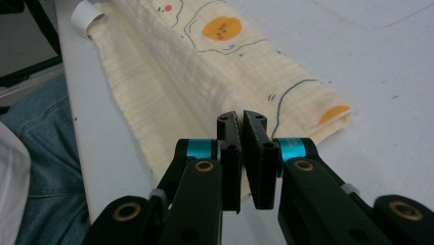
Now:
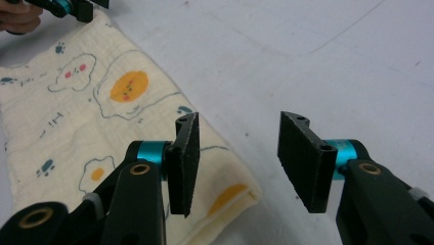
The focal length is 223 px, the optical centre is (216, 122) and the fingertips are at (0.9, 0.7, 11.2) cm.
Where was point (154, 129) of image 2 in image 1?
[255, 62]
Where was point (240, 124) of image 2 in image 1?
[323, 73]
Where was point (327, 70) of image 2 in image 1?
[400, 42]
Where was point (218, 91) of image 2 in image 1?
[301, 47]
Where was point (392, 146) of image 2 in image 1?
out of view
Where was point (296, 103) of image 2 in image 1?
[372, 64]
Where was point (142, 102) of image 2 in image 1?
[238, 42]
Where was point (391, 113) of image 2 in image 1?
out of view
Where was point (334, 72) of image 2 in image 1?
[406, 44]
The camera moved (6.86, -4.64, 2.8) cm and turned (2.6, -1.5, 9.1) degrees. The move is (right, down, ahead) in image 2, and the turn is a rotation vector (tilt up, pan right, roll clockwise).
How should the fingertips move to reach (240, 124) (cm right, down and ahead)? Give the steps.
In image 1: (323, 73)
Lens distortion: small
Without the rotation = (323, 73) rotated by (-2.6, 1.5, -9.1) degrees = (321, 66)
Shift in x = 321 − 240 = 81 px
Pixels from centre = 321 − 216 = 105 px
Depth = (focal length × move right − pixels from centre × move ahead) ÷ shift = (223 × 6.86 − 105 × 2.8) ÷ 81 = (1529.78 − 294) ÷ 81 = 1235.78 ÷ 81 = 15.3 cm
Right of the camera = (x − centre x) × depth ÷ focal length = (240 − 216) × 15.3 ÷ 223 = 1.6 cm
Down from the camera = (y − centre y) × depth ÷ focal length = (124 − 122) × 15.3 ÷ 223 = 0.1 cm
From the fingertips = (right, down, depth) − fingertips = (1.6, 0.1, 15.3) − (0.9, 0.7, 11.2) = (0.7, -0.6, 4.1) cm
Would the fingertips close on that exact spot? no
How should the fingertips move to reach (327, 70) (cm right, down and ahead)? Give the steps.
In image 1: (400, 42)
Lens distortion: small
Without the rotation = (400, 42) rotated by (-2.6, 1.5, -9.1) degrees = (392, 23)
Shift in x = 392 − 327 = 65 px
Pixels from centre = 392 − 216 = 176 px
Depth = (focal length × move right − pixels from centre × move ahead) ÷ shift = (223 × 6.86 − 176 × 2.8) ÷ 65 = (1529.78 − 492.8) ÷ 65 = 1036.98 ÷ 65 = 16.0 cm
Right of the camera = (x − centre x) × depth ÷ focal length = (327 − 216) × 16.0 ÷ 223 = 8.0 cm
Down from the camera = (y − centre y) × depth ÷ focal length = (70 − 122) × 16.0 ÷ 223 = -3.7 cm
From the fingertips = (right, down, depth) − fingertips = (8.0, -3.7, 16.0) − (0.9, 0.7, 11.2) = (7.1, -4.4, 4.8) cm
Would the fingertips close on that exact spot? no
